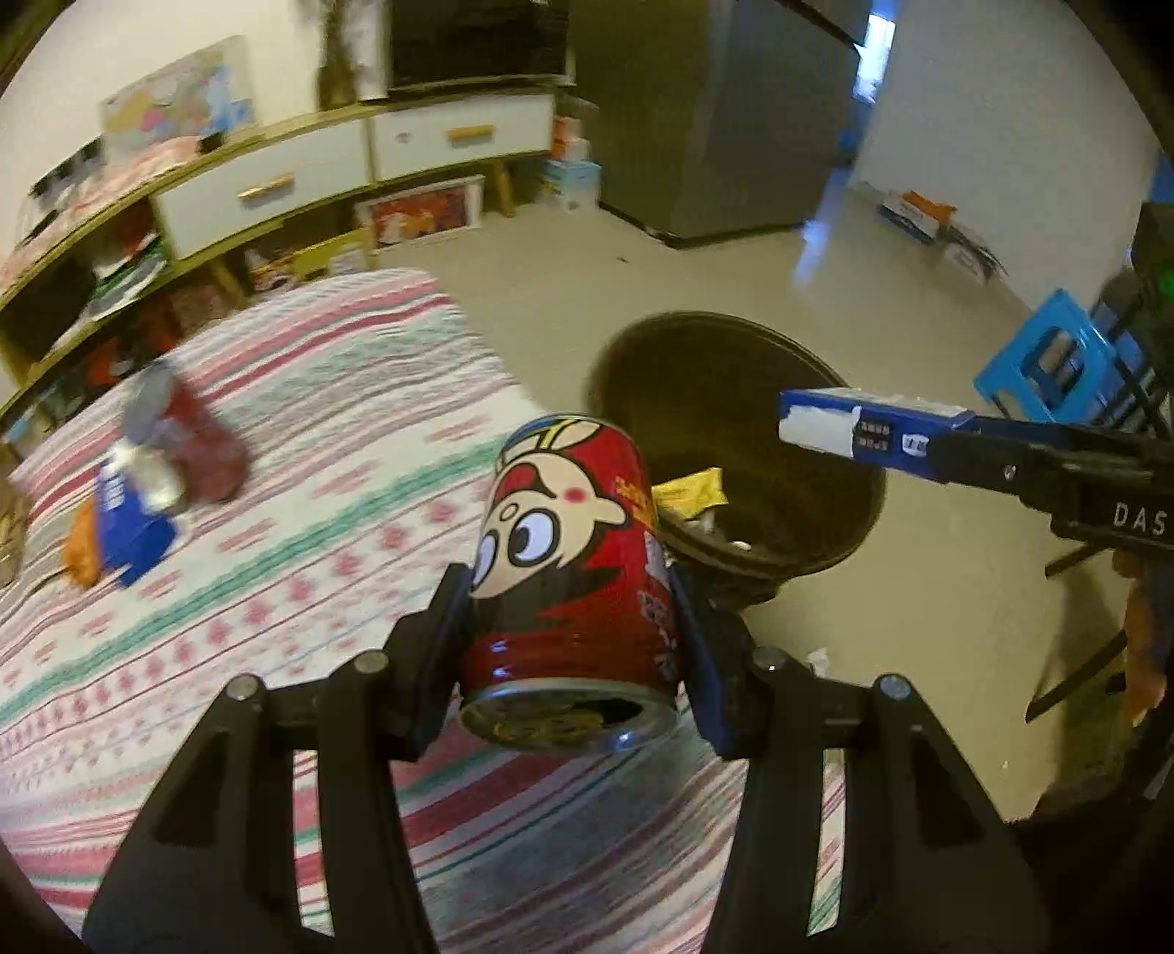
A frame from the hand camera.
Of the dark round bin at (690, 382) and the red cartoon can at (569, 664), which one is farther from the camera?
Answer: the dark round bin
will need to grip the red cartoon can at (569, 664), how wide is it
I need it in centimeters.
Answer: 4.3 cm
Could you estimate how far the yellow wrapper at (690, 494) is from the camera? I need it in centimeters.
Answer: 52.2 cm
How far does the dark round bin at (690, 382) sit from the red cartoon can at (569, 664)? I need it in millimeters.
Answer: 400 mm
